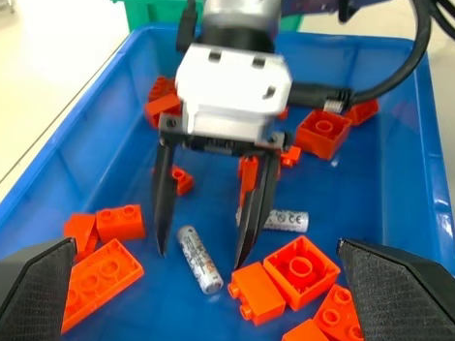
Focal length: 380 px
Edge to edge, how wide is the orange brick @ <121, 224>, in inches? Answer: 0.8in
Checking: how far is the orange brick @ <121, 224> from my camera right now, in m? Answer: 0.248m
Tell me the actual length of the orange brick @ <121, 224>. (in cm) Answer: 3.0cm
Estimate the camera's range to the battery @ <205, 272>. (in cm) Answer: 22.6cm
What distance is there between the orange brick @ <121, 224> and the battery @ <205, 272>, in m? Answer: 0.064m
